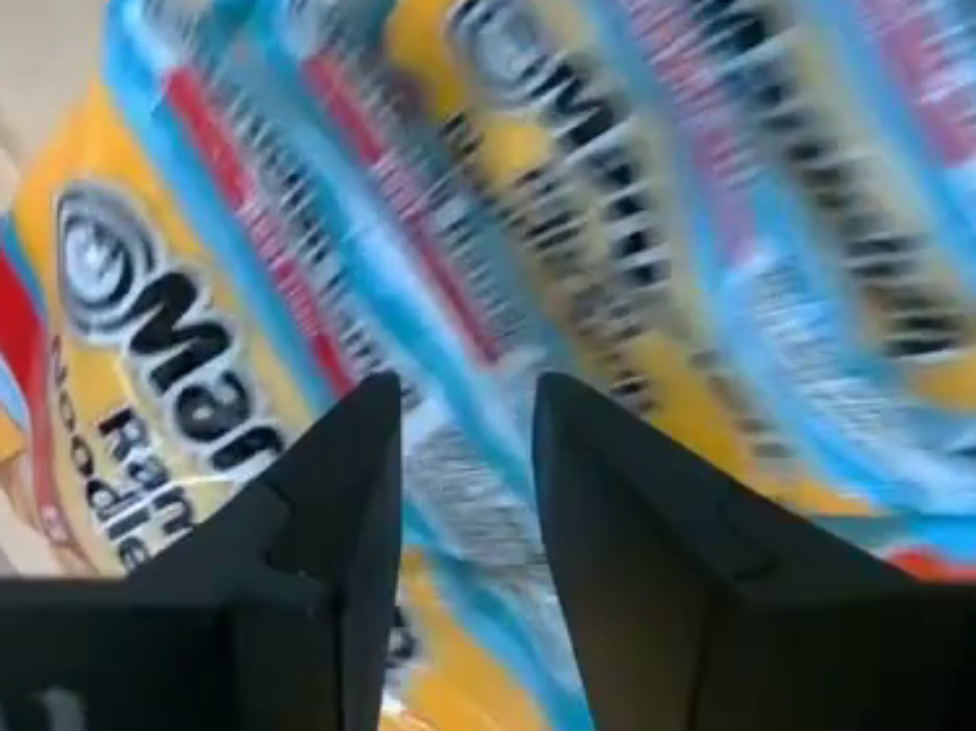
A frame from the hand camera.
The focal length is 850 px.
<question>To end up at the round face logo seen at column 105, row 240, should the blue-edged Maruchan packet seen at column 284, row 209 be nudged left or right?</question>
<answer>left</answer>
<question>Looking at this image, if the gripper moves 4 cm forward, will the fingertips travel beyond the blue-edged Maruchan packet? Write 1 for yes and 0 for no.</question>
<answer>1</answer>
